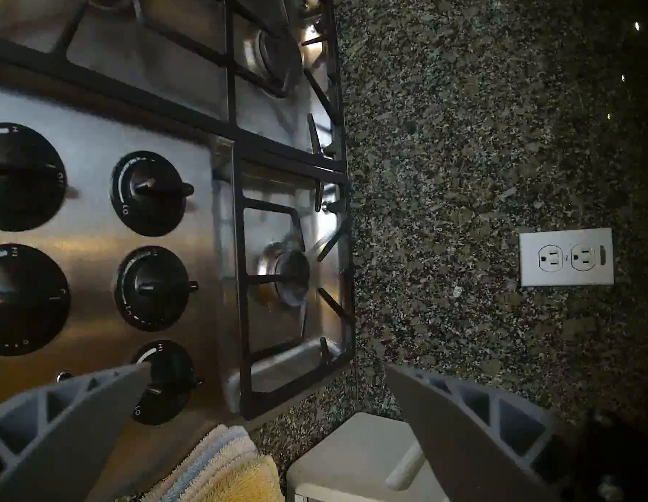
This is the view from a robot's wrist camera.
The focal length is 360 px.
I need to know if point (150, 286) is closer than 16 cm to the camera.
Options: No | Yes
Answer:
No
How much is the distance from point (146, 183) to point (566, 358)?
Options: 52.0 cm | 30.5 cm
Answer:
52.0 cm
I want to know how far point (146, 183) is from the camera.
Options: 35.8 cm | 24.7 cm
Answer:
24.7 cm
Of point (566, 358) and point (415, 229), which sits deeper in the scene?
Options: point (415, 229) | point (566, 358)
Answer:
point (415, 229)
